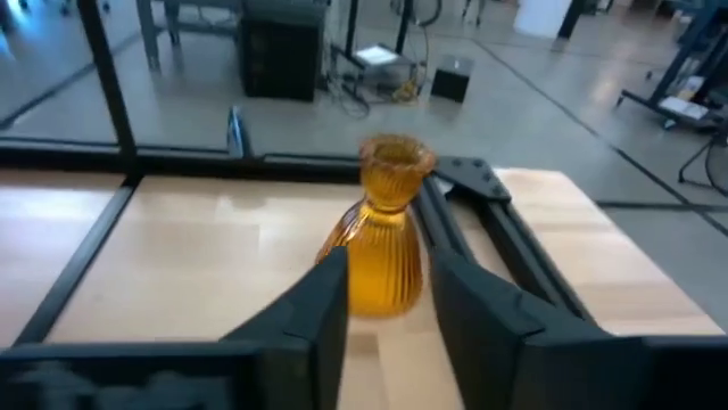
The lateral move that lines the hand up with the wooden board seen at (51, 201) is 221 millimeters left.
The depth at the wooden board seen at (51, 201) is 247 millimeters.
